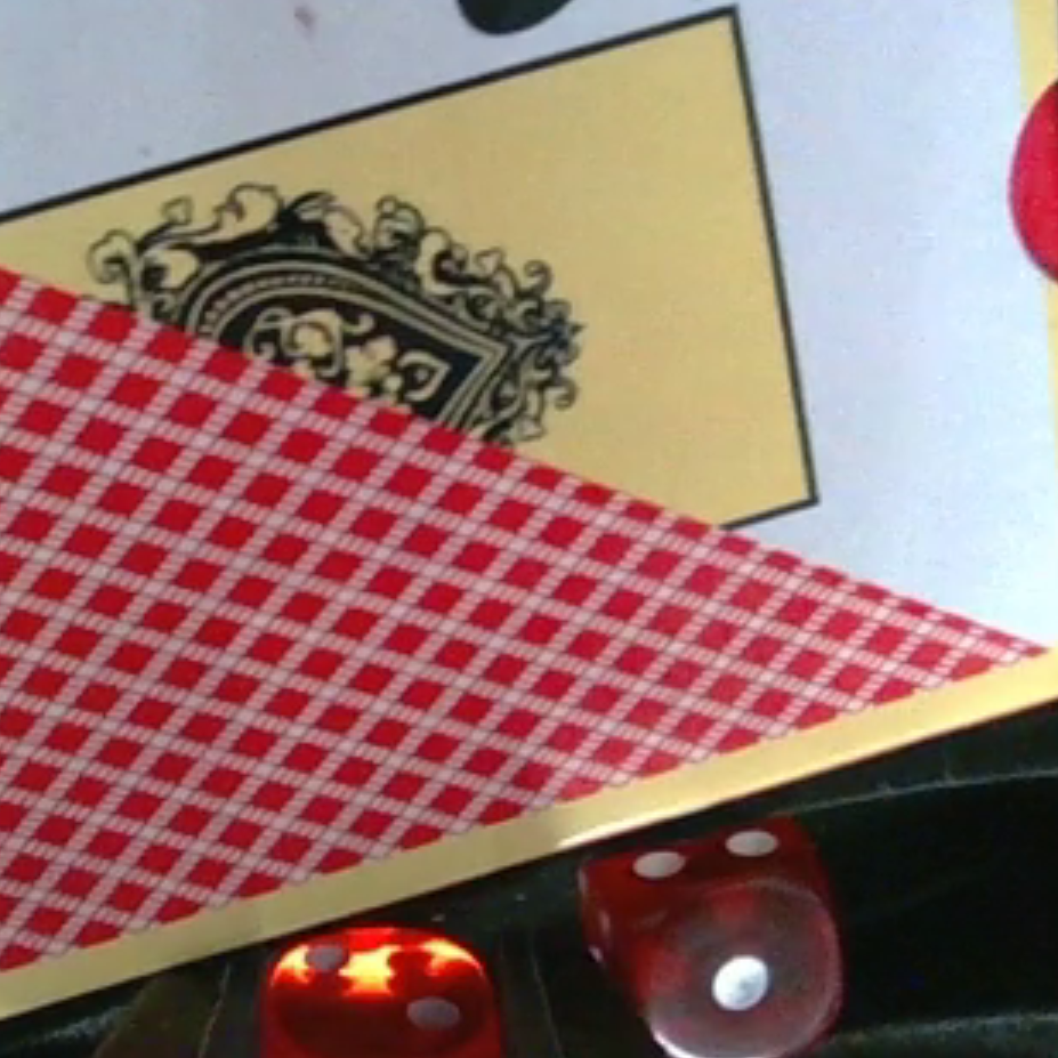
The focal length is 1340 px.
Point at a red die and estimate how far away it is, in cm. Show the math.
Position in the image: (713, 933)
Opposite edges: (615, 976), (833, 931)
Apparent size = √((833 − 615)² + (976 − 931)²) = 223 px
True size ≈ 1.4 cm
Distance from the camera = focal length × true size / apparent size = 1340 × 1.4 / 223 = 8.4 cm
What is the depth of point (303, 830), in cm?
7.6
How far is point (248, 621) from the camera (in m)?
0.070
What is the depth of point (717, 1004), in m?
0.083
